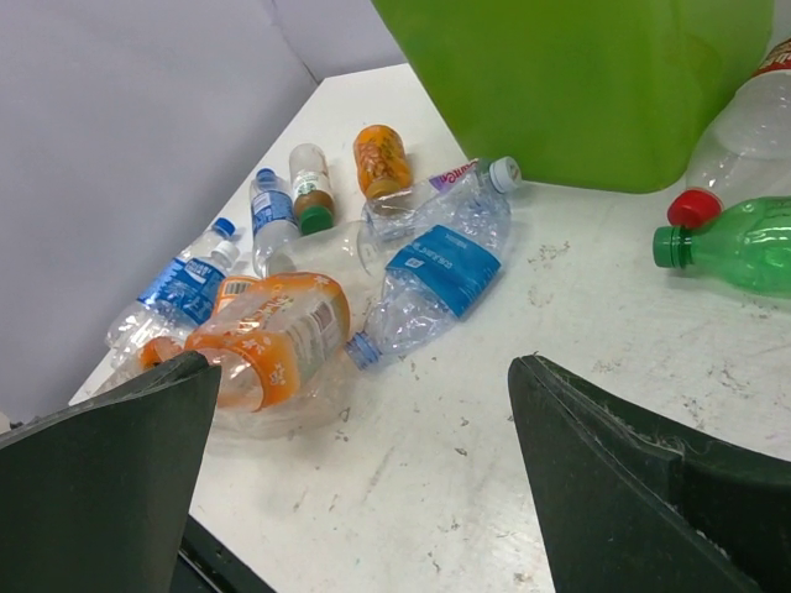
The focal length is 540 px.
(1) State whether the white cap at (x=504, y=172) appears to the right or left of the fingertips in the image.
Solution: right
(2) left or right: gripper position relative to the blue label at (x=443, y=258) in the image?
Solution: left
